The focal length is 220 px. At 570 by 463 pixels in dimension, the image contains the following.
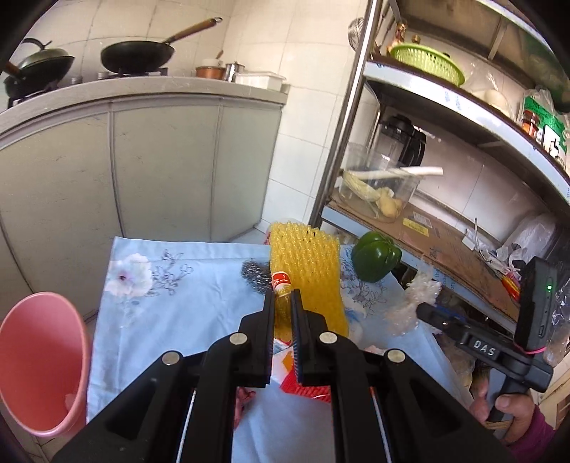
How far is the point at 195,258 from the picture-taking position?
32.5 centimetres

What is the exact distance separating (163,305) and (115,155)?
0.472 metres

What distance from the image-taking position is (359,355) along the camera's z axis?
0.066m

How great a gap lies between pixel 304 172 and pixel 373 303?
0.787 meters

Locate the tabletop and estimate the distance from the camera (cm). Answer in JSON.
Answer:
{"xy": [185, 306], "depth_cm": 26.2}

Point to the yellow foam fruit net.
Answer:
(304, 270)

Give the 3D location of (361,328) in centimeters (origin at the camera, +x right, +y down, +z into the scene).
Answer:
(11.6, 13.1, 29.5)

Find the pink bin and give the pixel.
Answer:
(39, 359)

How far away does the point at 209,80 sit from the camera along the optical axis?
530mm

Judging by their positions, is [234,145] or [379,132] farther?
[234,145]

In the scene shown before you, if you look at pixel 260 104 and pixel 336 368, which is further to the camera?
pixel 260 104

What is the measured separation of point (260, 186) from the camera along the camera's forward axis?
110.4 cm

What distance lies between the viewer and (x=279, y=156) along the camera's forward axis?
3.397 feet

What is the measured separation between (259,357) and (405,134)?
2.385 feet

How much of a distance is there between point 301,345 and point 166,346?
21.3 centimetres

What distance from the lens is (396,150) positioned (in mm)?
596

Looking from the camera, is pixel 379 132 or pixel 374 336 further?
pixel 379 132

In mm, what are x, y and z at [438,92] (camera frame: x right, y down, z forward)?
(318, -307, 287)

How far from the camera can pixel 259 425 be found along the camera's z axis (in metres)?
0.164

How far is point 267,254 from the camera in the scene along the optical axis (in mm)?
371
